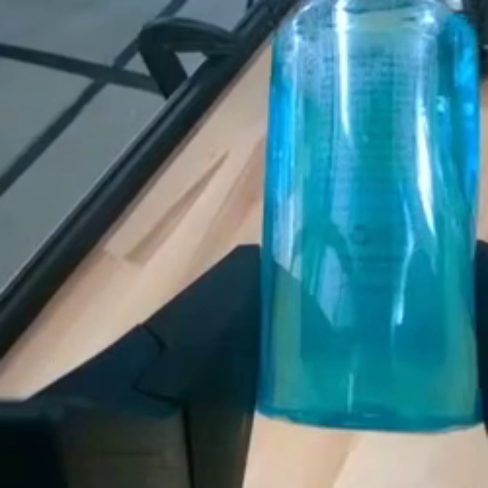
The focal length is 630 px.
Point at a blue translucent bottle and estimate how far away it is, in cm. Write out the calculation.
Position in the image: (373, 133)
Edge pixels: (268, 152), (477, 152)
Size in pixels = 477 - 268 = 209 px
Actual size: about 3.4 cm
Distance = focal length * actual size / size in pixels = 630 * 3.4 / 209 = 10.2 cm
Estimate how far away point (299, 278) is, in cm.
9.4
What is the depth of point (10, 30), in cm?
258.8
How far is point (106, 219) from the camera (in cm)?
44.4
